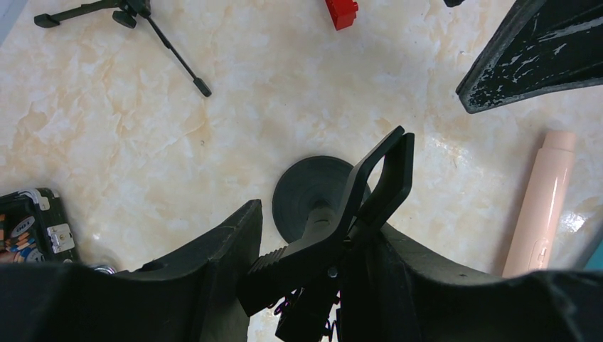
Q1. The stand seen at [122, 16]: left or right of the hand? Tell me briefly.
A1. Going by the photo, left.

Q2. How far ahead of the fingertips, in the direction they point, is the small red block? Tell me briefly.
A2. 25.0 centimetres ahead.

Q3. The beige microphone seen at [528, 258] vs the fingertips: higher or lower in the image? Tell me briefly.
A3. In the image, the beige microphone seen at [528, 258] appears lower than the fingertips.

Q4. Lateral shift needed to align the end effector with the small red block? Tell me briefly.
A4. Looks like 4.0 centimetres right.

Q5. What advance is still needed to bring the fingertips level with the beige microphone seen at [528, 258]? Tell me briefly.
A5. About 4.9 centimetres, forward only.

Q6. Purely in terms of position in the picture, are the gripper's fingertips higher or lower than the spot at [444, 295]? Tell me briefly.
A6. In the picture, the gripper's fingertips appear higher than the spot at [444, 295].

